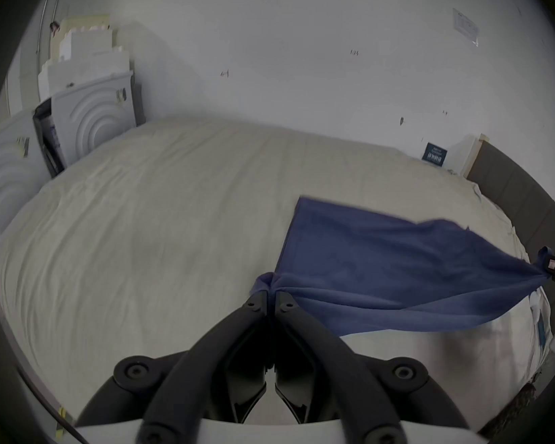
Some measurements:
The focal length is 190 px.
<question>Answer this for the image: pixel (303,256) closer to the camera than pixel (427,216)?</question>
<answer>yes</answer>
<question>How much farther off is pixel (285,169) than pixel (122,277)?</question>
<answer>0.290 metres</answer>
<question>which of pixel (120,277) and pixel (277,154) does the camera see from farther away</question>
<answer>pixel (277,154)</answer>
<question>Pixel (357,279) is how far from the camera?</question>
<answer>0.281 metres</answer>
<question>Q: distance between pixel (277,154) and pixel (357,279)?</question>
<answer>0.468 metres</answer>
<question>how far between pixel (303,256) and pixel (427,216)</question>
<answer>0.416 metres</answer>
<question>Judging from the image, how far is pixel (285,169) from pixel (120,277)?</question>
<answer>0.463 metres</answer>
